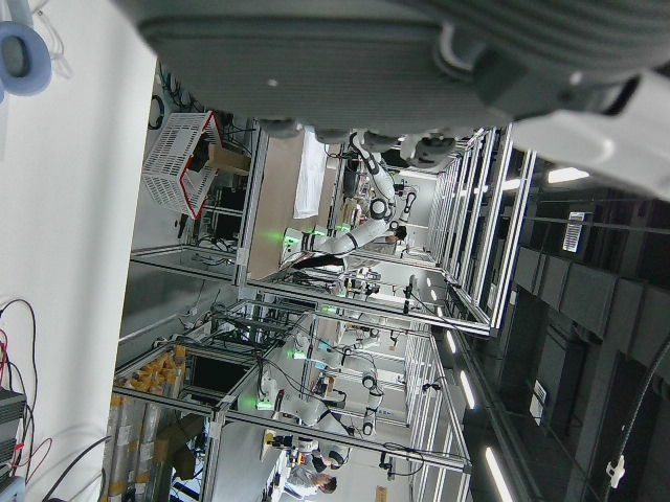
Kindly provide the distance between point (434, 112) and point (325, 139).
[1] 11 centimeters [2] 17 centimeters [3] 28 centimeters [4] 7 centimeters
4
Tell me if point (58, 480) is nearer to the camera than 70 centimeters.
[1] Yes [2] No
2
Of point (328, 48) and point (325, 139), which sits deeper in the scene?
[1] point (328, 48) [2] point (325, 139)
2
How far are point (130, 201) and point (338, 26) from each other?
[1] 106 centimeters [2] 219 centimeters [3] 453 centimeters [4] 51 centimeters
1
